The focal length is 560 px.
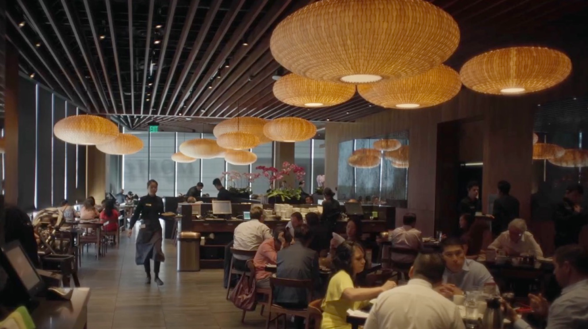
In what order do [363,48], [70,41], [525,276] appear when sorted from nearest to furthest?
[363,48], [525,276], [70,41]

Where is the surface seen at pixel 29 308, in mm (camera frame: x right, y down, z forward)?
(-1326, 718, 2795)

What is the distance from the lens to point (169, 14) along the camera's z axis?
6.98 metres

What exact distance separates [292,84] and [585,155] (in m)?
4.27

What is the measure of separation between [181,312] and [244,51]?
4145mm

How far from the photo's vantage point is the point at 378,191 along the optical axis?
51.1 feet

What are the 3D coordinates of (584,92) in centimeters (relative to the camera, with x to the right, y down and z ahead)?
(407, -100, 781)

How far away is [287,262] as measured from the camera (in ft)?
18.3

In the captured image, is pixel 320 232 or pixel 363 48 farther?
pixel 320 232

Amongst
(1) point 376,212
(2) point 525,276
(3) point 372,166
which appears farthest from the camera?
(3) point 372,166

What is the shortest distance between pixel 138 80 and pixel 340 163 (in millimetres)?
8191

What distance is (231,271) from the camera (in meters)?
7.59

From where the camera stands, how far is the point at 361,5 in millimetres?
3373

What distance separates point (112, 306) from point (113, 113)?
31.1 feet

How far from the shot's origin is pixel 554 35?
26.3 feet

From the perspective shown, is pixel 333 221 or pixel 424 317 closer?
pixel 424 317

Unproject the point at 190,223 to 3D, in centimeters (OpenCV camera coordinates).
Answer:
(-195, 111, 1052)

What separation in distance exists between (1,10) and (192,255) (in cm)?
774

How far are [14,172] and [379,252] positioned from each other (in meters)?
6.23

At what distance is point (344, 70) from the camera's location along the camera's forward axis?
12.7 feet

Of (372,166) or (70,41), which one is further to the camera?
(372,166)

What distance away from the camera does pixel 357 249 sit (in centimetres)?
431

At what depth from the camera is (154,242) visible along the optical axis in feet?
29.0
